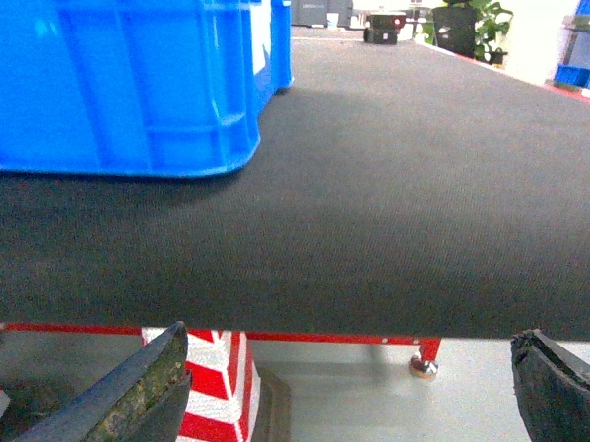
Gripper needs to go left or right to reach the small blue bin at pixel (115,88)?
left
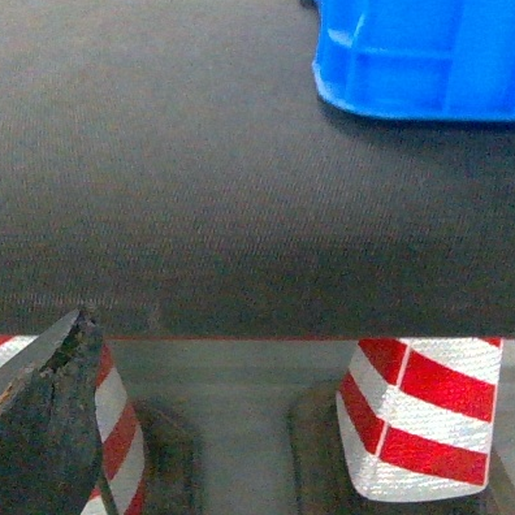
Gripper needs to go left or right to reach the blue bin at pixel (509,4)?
right
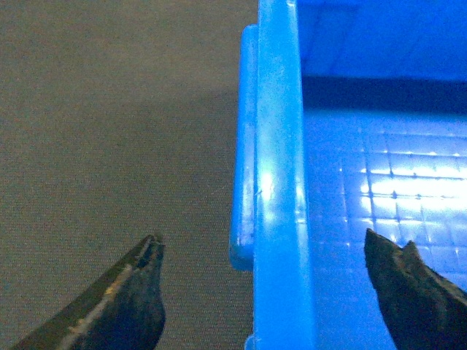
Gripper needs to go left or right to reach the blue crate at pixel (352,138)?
right
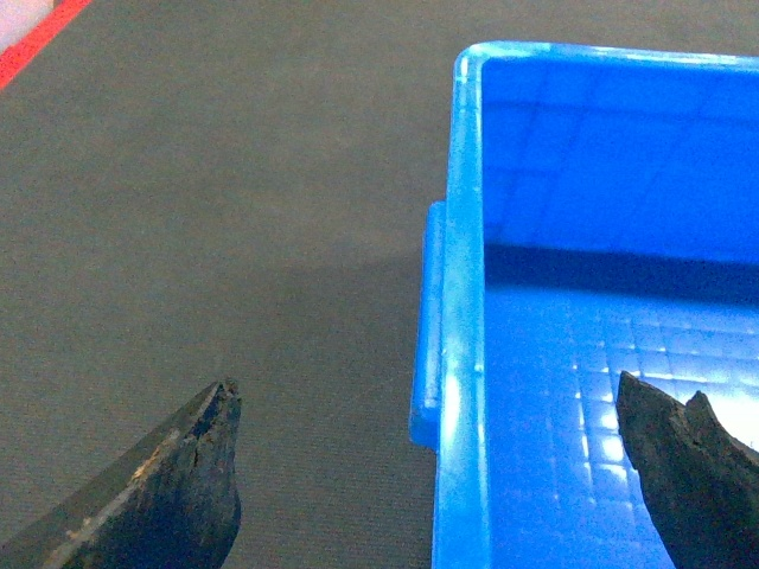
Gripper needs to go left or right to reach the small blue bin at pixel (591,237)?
right
